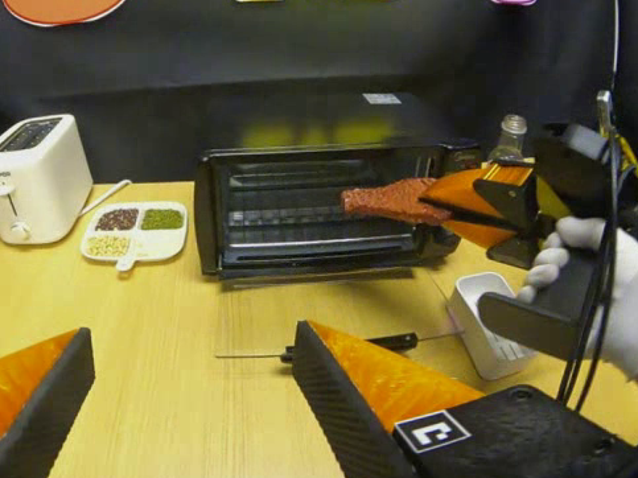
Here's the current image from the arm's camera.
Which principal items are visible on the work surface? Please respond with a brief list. Toaster, divided dish, oven, glass bottle, rectangular container, black-handled utensils
distance the point at (x=378, y=358) and the point at (x=233, y=79)
(Unit: centimetres) Leave out the unit. 67.5
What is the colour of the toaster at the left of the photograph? White
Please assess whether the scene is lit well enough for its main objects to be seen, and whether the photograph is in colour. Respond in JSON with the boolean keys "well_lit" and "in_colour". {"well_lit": true, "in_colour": true}
